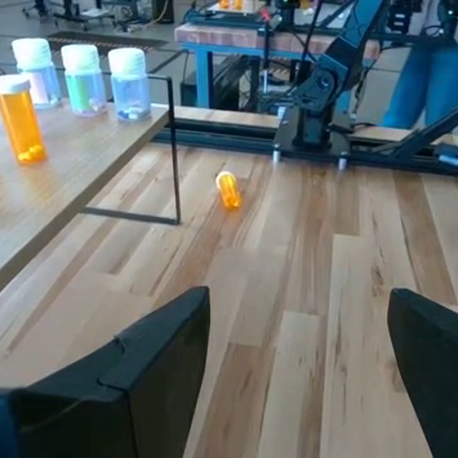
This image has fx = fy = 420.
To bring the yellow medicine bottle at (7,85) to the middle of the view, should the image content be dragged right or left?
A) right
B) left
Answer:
A) right
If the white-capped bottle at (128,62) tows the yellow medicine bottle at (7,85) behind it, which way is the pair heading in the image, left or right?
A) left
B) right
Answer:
B) right
